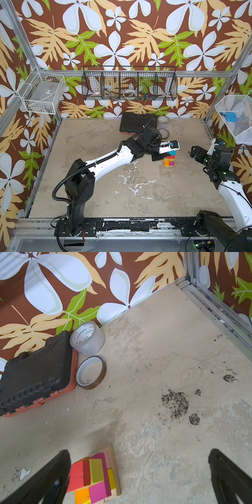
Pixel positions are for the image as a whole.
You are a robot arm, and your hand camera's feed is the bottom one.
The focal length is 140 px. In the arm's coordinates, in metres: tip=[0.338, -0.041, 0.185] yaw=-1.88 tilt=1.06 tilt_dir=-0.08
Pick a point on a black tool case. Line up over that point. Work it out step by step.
Black tool case: at (33, 376)
Where the gripper would land: (177, 464)
Error right in the image ≈ -0.351 m
Error up in the image ≈ 0.202 m
Image right, in the arm's axes = (cos(yaw), sin(yaw)) = (cos(-1.88), sin(-1.88)) = (-0.304, -0.953)
Image up, in the arm's axes = (-sin(yaw), cos(yaw)) = (0.953, -0.304)
Move = error right × image right + error up × image up = -0.351 × (-0.304, -0.953) + 0.202 × (0.953, -0.304) = (0.299, 0.273) m
Target = tip + move = (0.338, -0.041) + (0.299, 0.273) = (0.637, 0.232) m
Distance to move = √(0.299² + 0.273²) = 0.405 m
Already lined up (within 0.02 m)? 0.405 ≥ 0.02, so no
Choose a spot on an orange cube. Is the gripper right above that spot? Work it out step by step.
Orange cube: at (82, 494)
Where the gripper would land: (177, 464)
Error right in the image ≈ -0.147 m
Error up in the image ≈ -0.037 m
Image right, in the arm's axes = (cos(yaw), sin(yaw)) = (cos(-1.88), sin(-1.88)) = (-0.304, -0.953)
Image up, in the arm's axes = (-sin(yaw), cos(yaw)) = (0.953, -0.304)
Move = error right × image right + error up × image up = -0.147 × (-0.304, -0.953) + (-0.037) × (0.953, -0.304) = (0.009, 0.151) m
Target = tip + move = (0.338, -0.041) + (0.009, 0.151) = (0.347, 0.110) m
Distance to move = √(0.009² + 0.151²) = 0.151 m
Lined up (within 0.02 m)? 0.151 ≥ 0.02, so no
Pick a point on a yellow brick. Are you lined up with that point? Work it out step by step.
Yellow brick: at (96, 469)
Where the gripper would land: (177, 464)
Error right in the image ≈ -0.112 m
Error up in the image ≈ -0.006 m
Image right, in the arm's axes = (cos(yaw), sin(yaw)) = (cos(-1.88), sin(-1.88)) = (-0.304, -0.953)
Image up, in the arm's axes = (-sin(yaw), cos(yaw)) = (0.953, -0.304)
Move = error right × image right + error up × image up = -0.112 × (-0.304, -0.953) + (-0.006) × (0.953, -0.304) = (0.028, 0.109) m
Target = tip + move = (0.338, -0.041) + (0.028, 0.109) = (0.366, 0.068) m
Distance to move = √(0.028² + 0.109²) = 0.113 m
Lined up (within 0.02 m)? 0.113 ≥ 0.02, so no
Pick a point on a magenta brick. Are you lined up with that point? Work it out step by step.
Magenta brick: at (99, 489)
Where the gripper would land: (177, 464)
Error right in the image ≈ -0.115 m
Error up in the image ≈ -0.030 m
Image right, in the arm's axes = (cos(yaw), sin(yaw)) = (cos(-1.88), sin(-1.88)) = (-0.304, -0.953)
Image up, in the arm's axes = (-sin(yaw), cos(yaw)) = (0.953, -0.304)
Move = error right × image right + error up × image up = -0.115 × (-0.304, -0.953) + (-0.030) × (0.953, -0.304) = (0.006, 0.119) m
Target = tip + move = (0.338, -0.041) + (0.006, 0.119) = (0.344, 0.078) m
Distance to move = √(0.006² + 0.119²) = 0.119 m
Lined up (within 0.02 m)? 0.119 ≥ 0.02, so no
